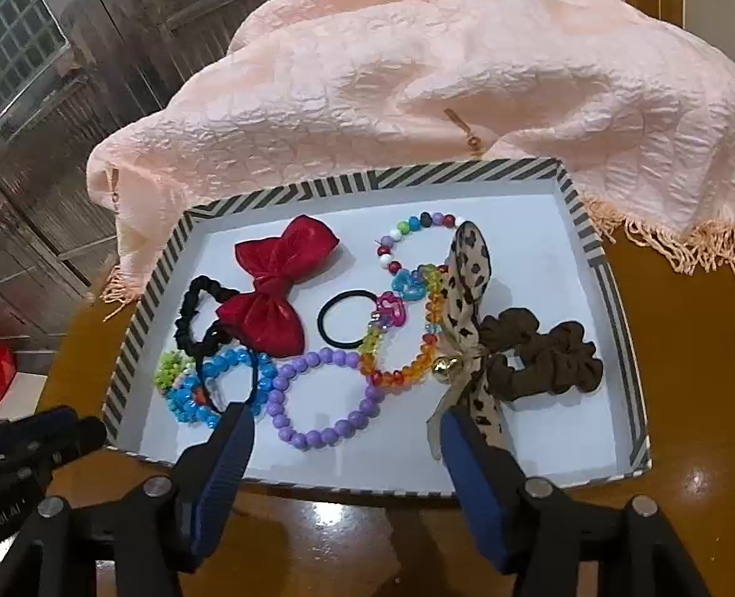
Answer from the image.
- How much distance separates the camera from the point at x=15, y=340?
- 63.4 inches
- How much distance separates the camera from the point at x=116, y=253?
- 16.2 inches
- How much distance separates the camera from the point at x=168, y=49?
- 19.6 inches
- How much distance separates the camera from the point at x=467, y=87?
- 10.5 inches
- How much distance separates the camera from the point at x=148, y=442?
- 9.2 inches
